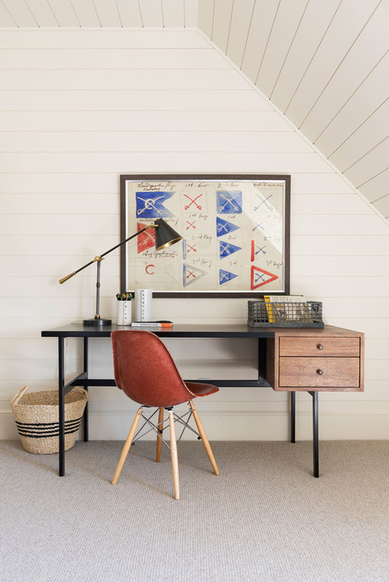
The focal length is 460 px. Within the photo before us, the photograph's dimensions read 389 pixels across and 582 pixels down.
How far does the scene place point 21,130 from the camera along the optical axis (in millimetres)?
2859

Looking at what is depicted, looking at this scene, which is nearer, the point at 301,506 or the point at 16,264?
the point at 301,506

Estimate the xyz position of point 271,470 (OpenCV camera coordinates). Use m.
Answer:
(0.39, 0.92, 2.36)

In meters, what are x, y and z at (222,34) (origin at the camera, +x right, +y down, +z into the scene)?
(0.17, -1.51, 2.71)

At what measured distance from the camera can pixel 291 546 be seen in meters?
1.64

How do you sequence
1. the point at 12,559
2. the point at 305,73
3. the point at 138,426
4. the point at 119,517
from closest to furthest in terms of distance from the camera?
the point at 12,559 < the point at 119,517 < the point at 305,73 < the point at 138,426

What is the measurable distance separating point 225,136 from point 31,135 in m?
1.21

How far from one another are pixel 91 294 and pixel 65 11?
168 cm

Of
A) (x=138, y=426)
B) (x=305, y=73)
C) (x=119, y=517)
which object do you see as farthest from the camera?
(x=138, y=426)

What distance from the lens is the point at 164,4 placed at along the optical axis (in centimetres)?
266

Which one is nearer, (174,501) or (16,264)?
(174,501)

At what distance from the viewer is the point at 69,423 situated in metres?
2.59

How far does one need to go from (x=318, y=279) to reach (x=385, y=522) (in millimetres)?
1444

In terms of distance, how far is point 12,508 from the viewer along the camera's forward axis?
1.92m

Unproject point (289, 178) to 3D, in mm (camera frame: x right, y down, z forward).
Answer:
(584, -698, 2846)

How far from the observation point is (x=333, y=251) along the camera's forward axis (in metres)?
2.87

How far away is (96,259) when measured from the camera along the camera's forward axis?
2664 millimetres

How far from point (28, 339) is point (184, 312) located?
0.99 meters

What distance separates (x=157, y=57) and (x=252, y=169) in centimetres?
91

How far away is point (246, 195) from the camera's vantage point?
9.39 ft

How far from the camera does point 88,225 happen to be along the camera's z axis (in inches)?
113

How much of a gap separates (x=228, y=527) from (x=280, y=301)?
123 cm

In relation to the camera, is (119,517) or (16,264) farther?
(16,264)
